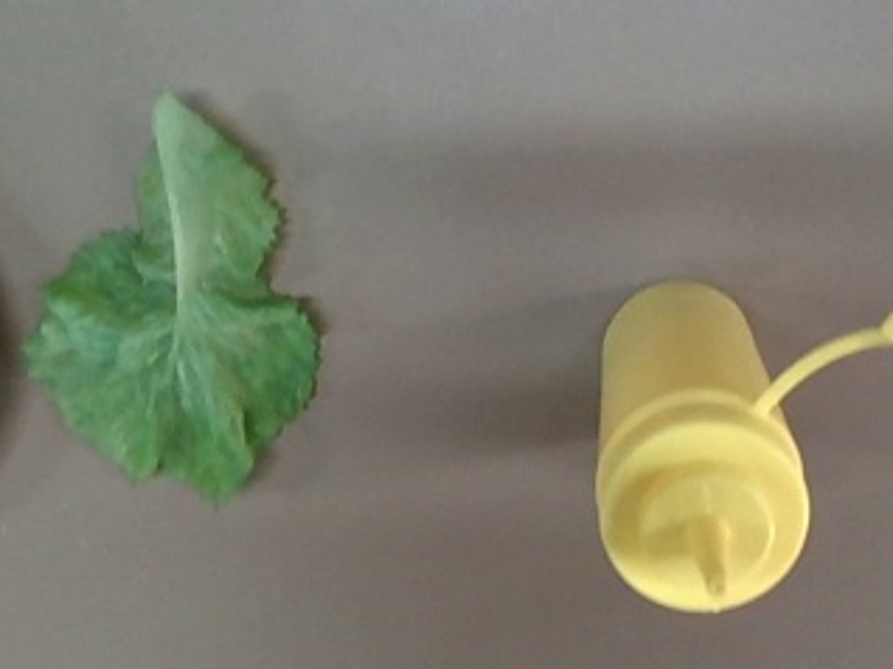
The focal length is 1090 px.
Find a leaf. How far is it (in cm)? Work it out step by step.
Position in the image: (169, 355)
Edges: (83, 245), (312, 383)
Apparent size = sqrt((312 - 83)**2 + (383 - 245)**2) = 267 px
Physical size ~ 11.2 cm
Depth = focal length * physical size / apparent size = 1090 * 11.2 / 267 = 45.7 cm
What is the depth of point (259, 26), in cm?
42.7
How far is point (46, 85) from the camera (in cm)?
43.8
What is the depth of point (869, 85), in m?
0.428
